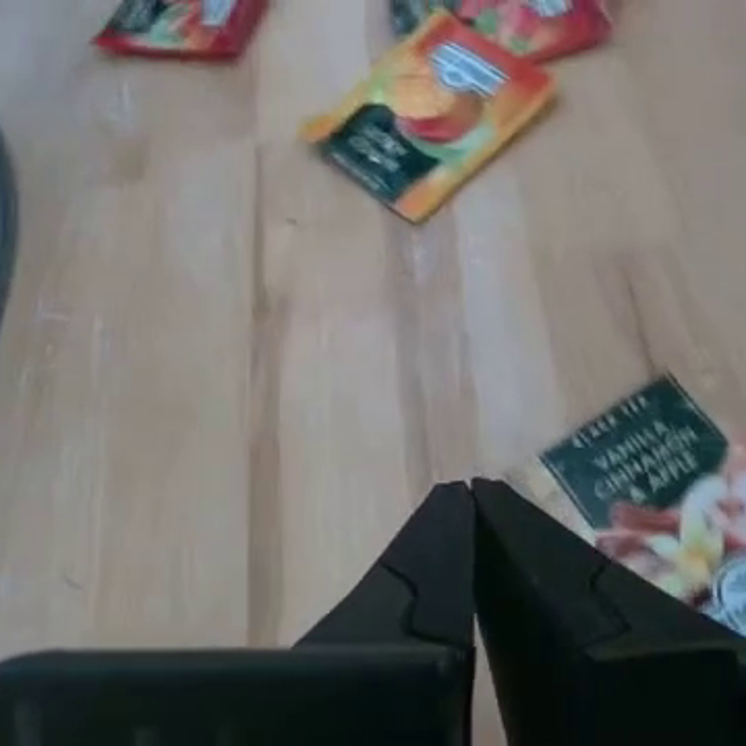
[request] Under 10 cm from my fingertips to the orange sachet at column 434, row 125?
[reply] no
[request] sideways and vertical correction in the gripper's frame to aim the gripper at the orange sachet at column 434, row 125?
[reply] 0.1 cm to the right, 5.9 cm up
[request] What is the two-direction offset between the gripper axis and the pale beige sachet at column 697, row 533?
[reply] 6.2 cm to the right, 3.5 cm down
